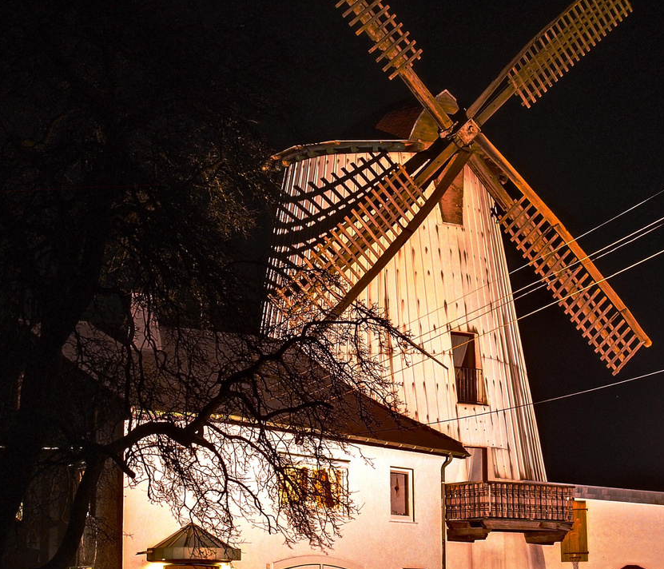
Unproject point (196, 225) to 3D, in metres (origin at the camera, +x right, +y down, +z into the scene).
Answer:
(-1.88, -0.81, 15.24)

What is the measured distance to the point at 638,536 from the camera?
110ft

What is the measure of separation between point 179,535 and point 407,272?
1104cm

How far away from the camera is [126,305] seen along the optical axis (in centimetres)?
1521

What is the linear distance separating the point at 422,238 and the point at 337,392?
1669cm

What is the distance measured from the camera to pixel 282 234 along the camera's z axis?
31.6 meters

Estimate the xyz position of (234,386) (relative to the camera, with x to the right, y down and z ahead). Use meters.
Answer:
(-1.51, 1.58, 17.13)

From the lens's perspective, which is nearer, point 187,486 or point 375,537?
point 187,486

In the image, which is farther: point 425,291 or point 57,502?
point 425,291

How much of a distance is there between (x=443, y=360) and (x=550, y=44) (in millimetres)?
11141

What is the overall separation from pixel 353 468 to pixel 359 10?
45.5 ft

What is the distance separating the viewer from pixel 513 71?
34.1 metres

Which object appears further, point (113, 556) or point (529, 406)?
point (529, 406)

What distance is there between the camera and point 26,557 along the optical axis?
1083 inches

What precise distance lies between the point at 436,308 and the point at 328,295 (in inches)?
139

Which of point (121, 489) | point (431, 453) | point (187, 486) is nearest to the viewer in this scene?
point (187, 486)

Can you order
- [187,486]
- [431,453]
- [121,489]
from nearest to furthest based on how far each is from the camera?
[187,486]
[121,489]
[431,453]

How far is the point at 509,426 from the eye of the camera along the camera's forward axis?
32346mm

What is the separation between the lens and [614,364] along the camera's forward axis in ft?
106

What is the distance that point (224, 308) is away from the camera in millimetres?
15556

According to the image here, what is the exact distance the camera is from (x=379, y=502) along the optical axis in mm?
27413

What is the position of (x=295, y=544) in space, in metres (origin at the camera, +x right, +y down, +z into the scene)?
(-0.85, 6.03, 25.57)

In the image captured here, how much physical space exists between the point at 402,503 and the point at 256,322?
13972 mm
